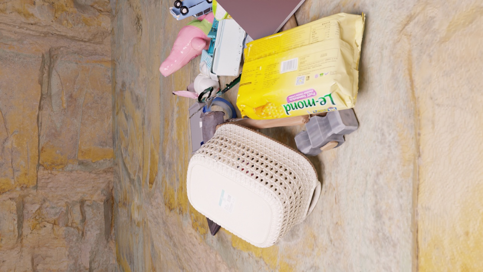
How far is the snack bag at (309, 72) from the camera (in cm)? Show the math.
Edge pixels: (242, 68), (358, 67)
True span parallel to the image plane ≈ 20.3 cm
Apparent span = √((358 − 242)² + (68 − 67)²) = 116 px
Focal length ≈ 350 px
Distance = focal length × true span ÷ apparent span = 350 × 20.3 ÷ 116 = 61.2 cm
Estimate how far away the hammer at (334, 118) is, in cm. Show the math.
Edge pixels: (282, 26), (349, 133)
True span parallel to the image plane ≈ 24.4 cm
Apparent span = √((349 − 282)² + (133 − 26)²) = 126 px
Distance = focal length × true span ÷ apparent span = 350 × 24.4 ÷ 126 = 67.8 cm
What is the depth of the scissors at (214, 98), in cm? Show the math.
Edge pixels: (189, 117), (236, 117)
True span parallel to the image plane ≈ 12.5 cm
Apparent span = 236 − 189 = 47 px
Distance = focal length × true span ÷ apparent span = 350 × 12.5 ÷ 47 = 93.1 cm
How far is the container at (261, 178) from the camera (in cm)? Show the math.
Edge pixels: (196, 151), (306, 217)
True span parallel to the image plane ≈ 24.9 cm
Apparent span = √((306 − 196)² + (217 − 151)²) = 128 px
Distance = focal length × true span ÷ apparent span = 350 × 24.9 ÷ 128 = 68.1 cm
